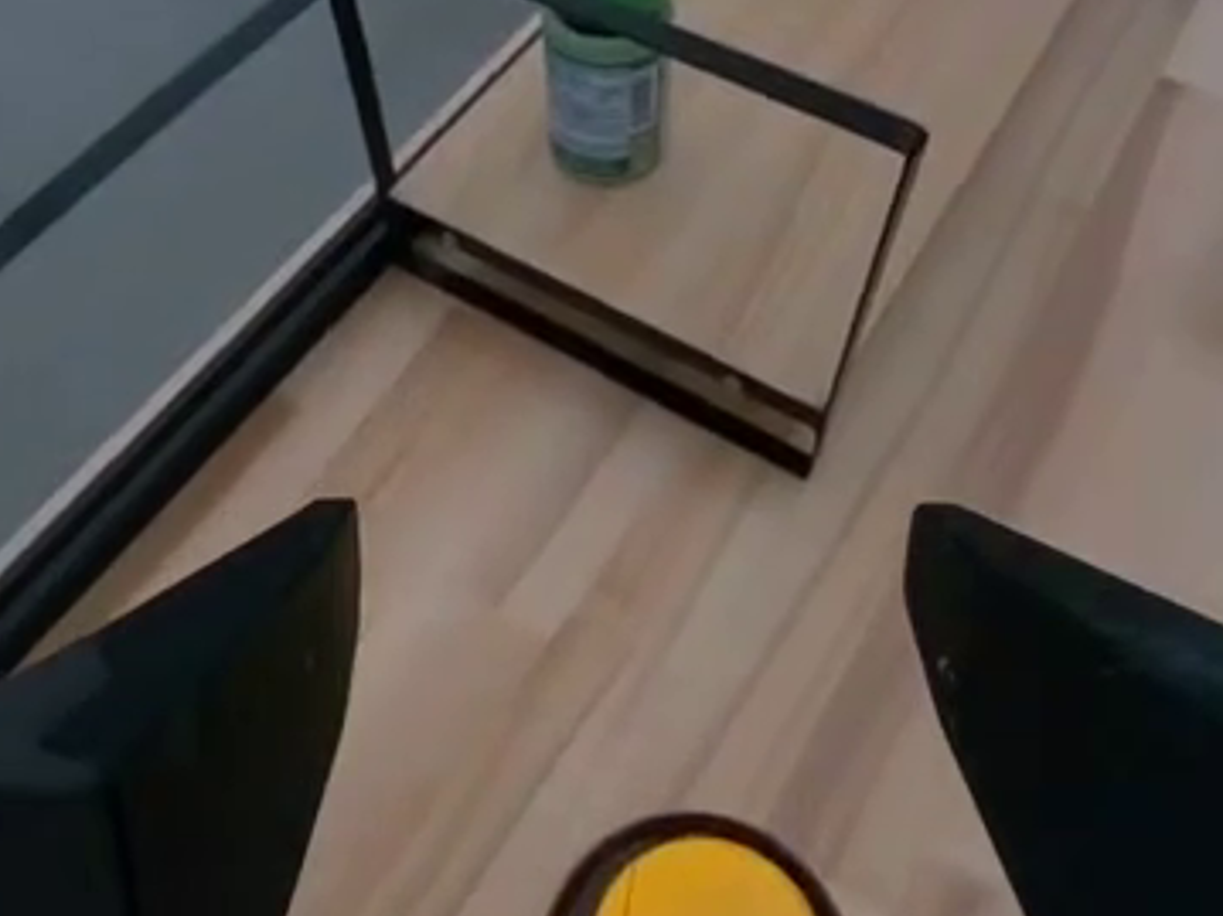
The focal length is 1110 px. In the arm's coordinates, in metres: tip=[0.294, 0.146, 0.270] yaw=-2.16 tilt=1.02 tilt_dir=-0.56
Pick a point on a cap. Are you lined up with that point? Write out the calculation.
Cap: pixel (703, 900)
Where the gripper would land if it went straight down: (640, 903)
Offset right in the image ≈ 0.012 m
Offset up in the image ≈ 0.001 m
Image right, in the arm's axes = (cos(yaw), sin(yaw)) = (cos(-2.16), sin(-2.16)) = (-0.556, -0.831)
Image up, in the arm's axes = (-sin(yaw), cos(yaw)) = (0.831, -0.556)
Move = offset right · image right + offset up · image up = 0.012 · (-0.556, -0.831) + 0.001 · (0.831, -0.556) = (-0.006, -0.011) m
New position = tip + move = (0.294, 0.146) + (-0.006, -0.011) = (0.288, 0.135) m
Distance to move = √((-0.006)² + (-0.011)²) = 0.013 m
Lined up (within 0.02 m)? 0.013 < 0.02, so yes
